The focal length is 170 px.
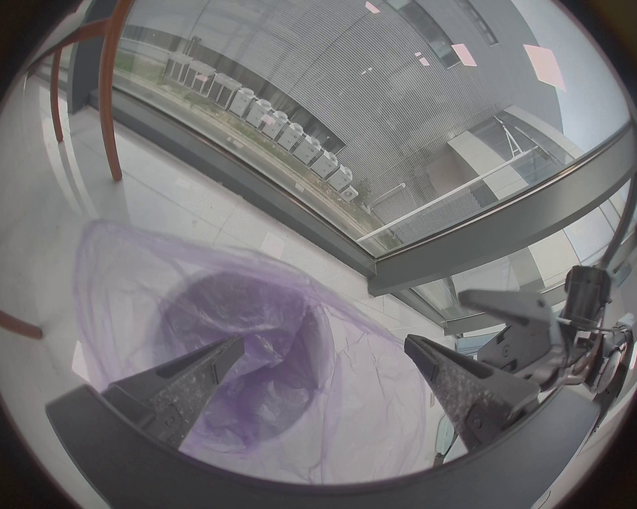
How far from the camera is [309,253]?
1.979 ft

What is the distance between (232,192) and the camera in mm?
475

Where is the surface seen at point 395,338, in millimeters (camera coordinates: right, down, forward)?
(391, 425, 773)

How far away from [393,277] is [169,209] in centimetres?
79.6

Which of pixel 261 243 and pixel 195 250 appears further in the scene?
pixel 261 243

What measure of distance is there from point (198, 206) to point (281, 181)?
10.36 inches

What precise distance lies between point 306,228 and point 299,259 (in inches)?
4.31

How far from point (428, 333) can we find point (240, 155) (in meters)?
1.604

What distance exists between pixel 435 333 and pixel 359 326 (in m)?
1.176

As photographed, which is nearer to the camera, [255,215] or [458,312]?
[255,215]

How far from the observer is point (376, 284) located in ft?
2.417

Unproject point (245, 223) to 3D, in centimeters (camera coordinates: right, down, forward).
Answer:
(-21.2, -9.1, 47.5)

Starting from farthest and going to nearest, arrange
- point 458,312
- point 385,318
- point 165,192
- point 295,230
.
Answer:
1. point 458,312
2. point 385,318
3. point 295,230
4. point 165,192

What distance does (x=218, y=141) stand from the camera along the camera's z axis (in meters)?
0.423

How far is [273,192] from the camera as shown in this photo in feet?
1.714

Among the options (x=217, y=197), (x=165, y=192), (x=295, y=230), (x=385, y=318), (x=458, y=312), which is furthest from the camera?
(x=458, y=312)

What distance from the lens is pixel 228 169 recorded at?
43.7 centimetres

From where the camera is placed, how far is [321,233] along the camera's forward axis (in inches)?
24.08

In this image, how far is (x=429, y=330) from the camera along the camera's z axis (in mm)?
1171

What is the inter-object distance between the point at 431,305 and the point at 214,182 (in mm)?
1447

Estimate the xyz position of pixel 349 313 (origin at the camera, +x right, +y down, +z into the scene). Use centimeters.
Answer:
(11.7, 22.4, 62.3)

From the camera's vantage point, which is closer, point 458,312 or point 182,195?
point 182,195

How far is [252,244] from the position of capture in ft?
1.538
